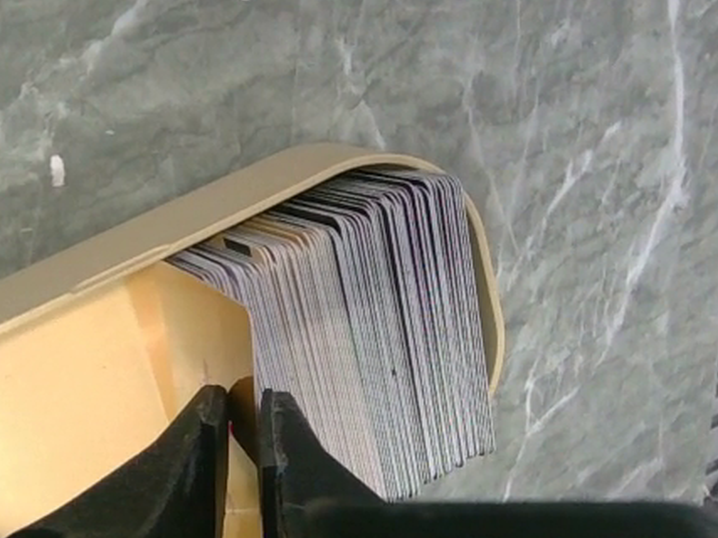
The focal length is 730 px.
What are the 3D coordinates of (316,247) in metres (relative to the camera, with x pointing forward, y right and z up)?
(0.171, -0.010, 0.005)

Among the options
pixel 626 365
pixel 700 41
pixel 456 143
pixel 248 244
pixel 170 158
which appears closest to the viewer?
pixel 248 244

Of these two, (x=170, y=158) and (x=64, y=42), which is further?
(x=170, y=158)

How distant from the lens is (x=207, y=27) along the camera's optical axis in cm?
20.2

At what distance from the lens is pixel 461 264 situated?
192 millimetres

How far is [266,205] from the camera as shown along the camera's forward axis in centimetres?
17.6

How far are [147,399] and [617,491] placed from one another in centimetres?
23.4

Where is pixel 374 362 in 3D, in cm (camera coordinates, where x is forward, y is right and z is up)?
(18.7, 0.3, -2.4)

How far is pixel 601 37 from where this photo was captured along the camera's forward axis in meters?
0.27

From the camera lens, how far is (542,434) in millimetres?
312

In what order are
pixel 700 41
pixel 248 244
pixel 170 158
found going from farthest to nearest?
pixel 700 41 → pixel 170 158 → pixel 248 244

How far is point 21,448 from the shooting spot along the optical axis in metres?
0.21

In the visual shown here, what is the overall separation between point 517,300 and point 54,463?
175 mm

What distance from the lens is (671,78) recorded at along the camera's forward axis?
0.29 m

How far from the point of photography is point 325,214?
177 millimetres

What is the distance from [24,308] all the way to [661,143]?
242mm

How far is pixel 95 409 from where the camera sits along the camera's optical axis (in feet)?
0.70

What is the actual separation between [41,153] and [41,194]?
0.036ft

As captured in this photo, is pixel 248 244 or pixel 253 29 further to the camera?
pixel 253 29

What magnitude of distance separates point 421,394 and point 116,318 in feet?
0.30

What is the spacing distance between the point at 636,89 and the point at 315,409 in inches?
7.12

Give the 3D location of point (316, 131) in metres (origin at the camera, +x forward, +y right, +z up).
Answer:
(0.226, -0.014, 0.042)

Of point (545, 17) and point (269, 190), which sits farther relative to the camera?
point (545, 17)
